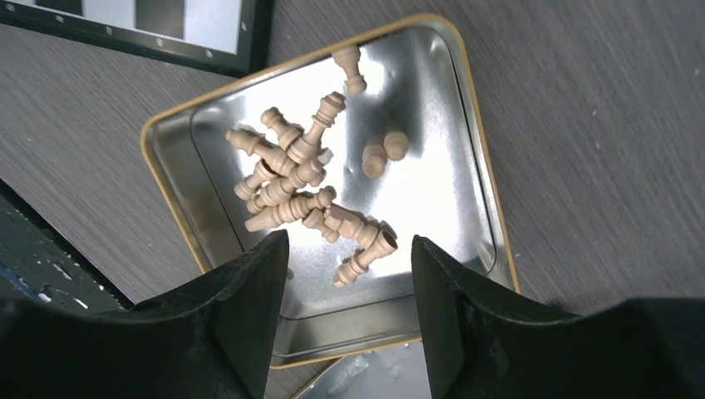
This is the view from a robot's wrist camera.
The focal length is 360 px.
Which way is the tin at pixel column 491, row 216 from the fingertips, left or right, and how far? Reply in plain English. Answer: Should be 10.0cm right.
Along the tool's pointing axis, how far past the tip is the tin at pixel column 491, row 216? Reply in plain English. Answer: Looks like 7.1cm.
